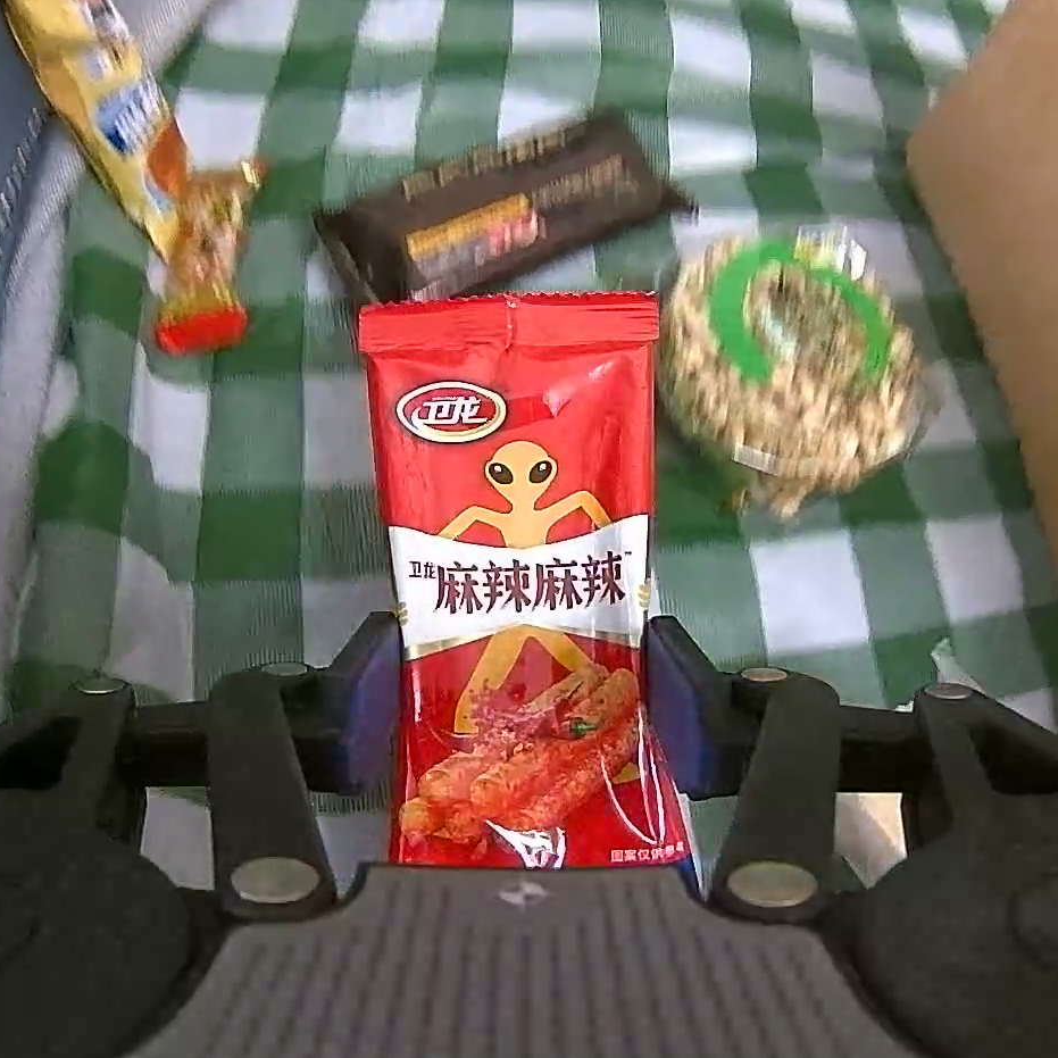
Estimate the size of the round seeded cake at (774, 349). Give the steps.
Real span ≈ 8.2 cm
Endpoints: (710, 246), (859, 485)
Span in pixels = √((859 − 710)² + (485 − 246)²) = 282 px
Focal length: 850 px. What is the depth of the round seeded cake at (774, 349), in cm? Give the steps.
Depth = focal length × real span / span in pixels = 850 × 8.2 / 282 = 24.7 cm
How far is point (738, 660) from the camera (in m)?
0.215
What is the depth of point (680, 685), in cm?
11.3
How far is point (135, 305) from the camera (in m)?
0.220
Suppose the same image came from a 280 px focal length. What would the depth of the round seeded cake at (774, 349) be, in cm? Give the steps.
Depth = focal length × real span / span in pixels = 280 × 8.2 / 282 = 8.1 cm
